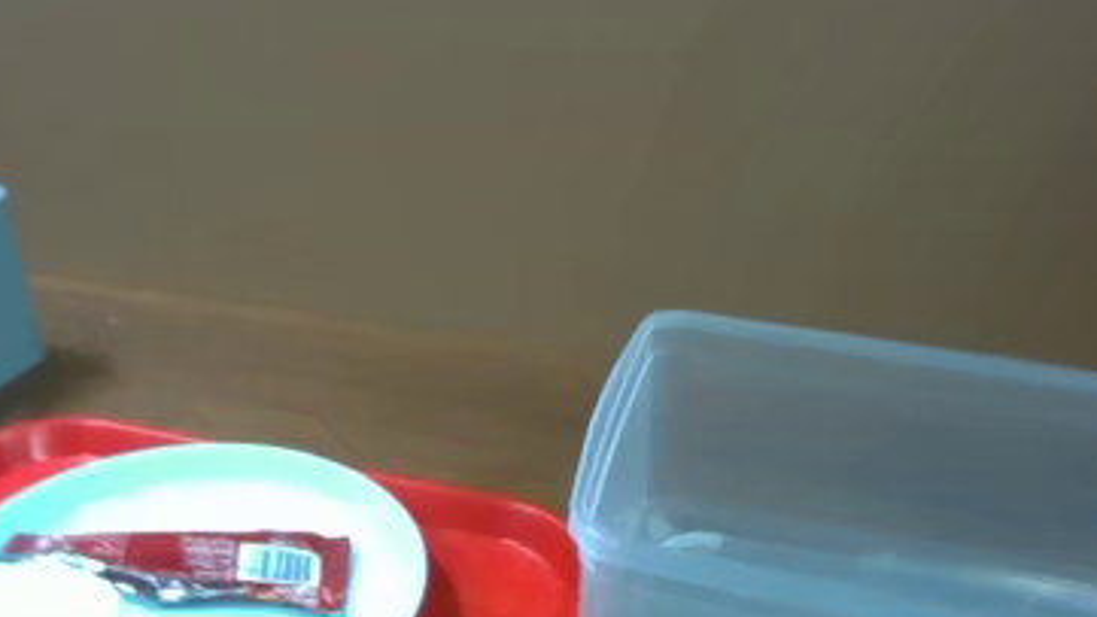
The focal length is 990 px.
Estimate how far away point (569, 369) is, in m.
0.607
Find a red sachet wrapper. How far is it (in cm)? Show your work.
Position in the image: (186, 566)
Opposite edges: (4, 555), (346, 574)
Size in the image = sqrt((346 - 4)**2 + (574 - 555)**2) = 343 px
Real size ~ 13.5 cm
Depth = focal length * real size / size in the image = 990 * 13.5 / 343 = 39.0 cm
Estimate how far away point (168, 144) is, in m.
0.643
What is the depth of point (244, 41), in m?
0.603
